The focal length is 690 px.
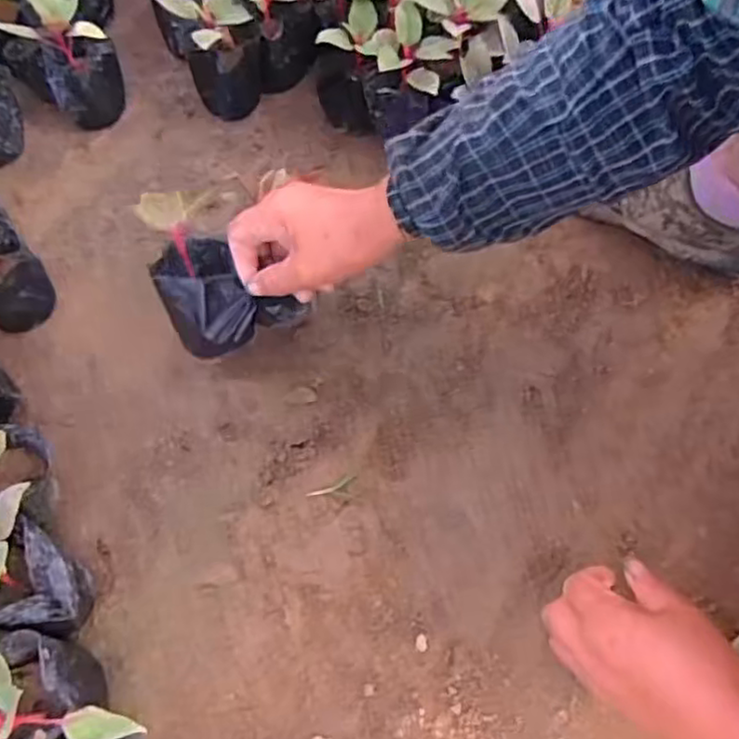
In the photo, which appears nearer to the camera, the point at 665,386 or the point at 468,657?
the point at 468,657

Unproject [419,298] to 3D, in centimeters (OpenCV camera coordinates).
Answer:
(4.4, -6.4, 62.2)

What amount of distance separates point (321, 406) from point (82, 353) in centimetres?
20.9

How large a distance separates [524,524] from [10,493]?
1.206 feet

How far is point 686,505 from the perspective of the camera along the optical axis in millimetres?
551

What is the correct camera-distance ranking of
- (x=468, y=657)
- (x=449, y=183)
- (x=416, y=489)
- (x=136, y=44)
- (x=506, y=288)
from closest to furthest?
(x=449, y=183) → (x=468, y=657) → (x=416, y=489) → (x=506, y=288) → (x=136, y=44)

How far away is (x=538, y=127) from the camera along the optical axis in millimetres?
413

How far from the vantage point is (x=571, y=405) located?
584 millimetres

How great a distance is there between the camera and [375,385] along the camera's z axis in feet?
1.912

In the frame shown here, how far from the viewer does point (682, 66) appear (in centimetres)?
36.2

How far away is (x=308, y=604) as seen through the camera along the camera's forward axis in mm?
501

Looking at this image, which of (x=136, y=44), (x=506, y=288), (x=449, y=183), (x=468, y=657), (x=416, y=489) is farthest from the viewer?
(x=136, y=44)

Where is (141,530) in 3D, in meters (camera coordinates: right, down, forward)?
(-0.178, 0.125, 0.525)

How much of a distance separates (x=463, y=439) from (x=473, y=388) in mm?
47

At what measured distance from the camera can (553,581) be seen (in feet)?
1.705

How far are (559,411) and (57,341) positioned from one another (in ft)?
1.418

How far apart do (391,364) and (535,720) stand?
11.27 inches

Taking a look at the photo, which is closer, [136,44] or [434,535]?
[434,535]

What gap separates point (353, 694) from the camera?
0.472m

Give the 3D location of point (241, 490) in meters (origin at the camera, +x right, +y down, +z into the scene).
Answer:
(-0.100, 0.094, 0.528)

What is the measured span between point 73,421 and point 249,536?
0.172 m

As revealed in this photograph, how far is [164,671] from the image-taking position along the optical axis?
474 mm

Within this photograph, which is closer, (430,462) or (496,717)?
(496,717)
